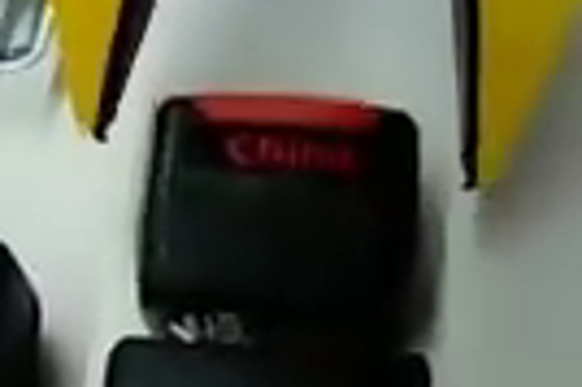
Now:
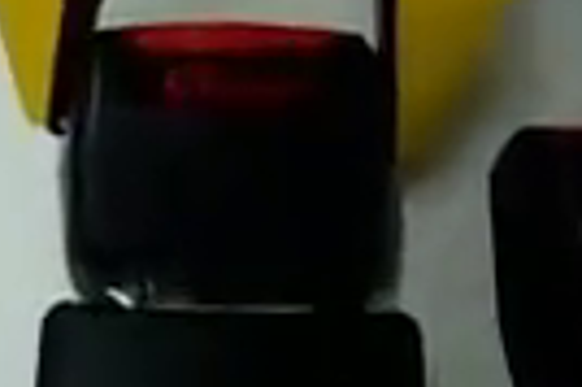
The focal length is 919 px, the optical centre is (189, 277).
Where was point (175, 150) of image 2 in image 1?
moved
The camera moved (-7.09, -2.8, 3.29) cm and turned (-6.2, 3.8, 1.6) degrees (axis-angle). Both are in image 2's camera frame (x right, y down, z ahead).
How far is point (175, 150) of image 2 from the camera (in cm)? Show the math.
Match in image 1: it moved, so can't triangulate
Estimated depth: about 14.2 cm
